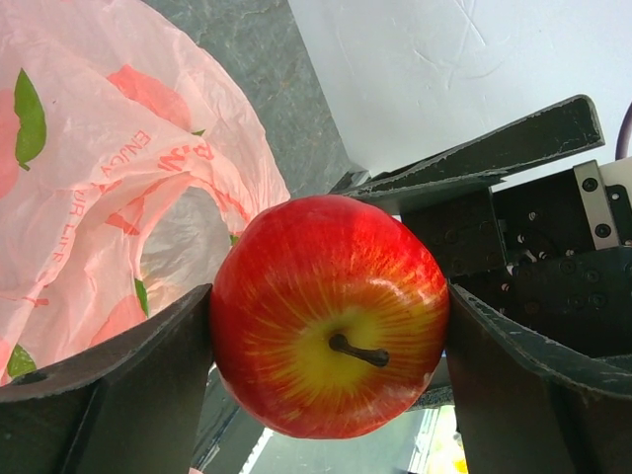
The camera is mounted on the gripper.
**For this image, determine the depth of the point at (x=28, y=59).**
~0.231 m

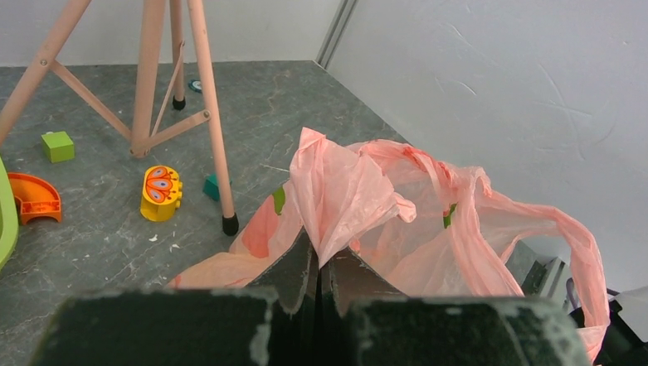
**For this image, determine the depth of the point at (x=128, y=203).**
~0.424 m

